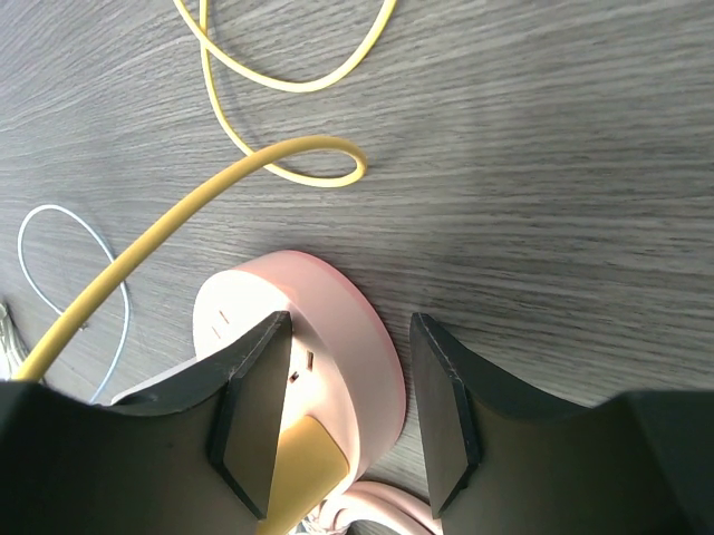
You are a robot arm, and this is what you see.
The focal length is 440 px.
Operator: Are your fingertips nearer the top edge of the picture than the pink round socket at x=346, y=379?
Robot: Yes.
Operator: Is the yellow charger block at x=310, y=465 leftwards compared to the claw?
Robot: yes
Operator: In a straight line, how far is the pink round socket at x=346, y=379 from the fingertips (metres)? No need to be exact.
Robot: Estimated at 0.02 m.
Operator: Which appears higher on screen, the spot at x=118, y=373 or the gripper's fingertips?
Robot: In the photo, the gripper's fingertips appear higher than the spot at x=118, y=373.
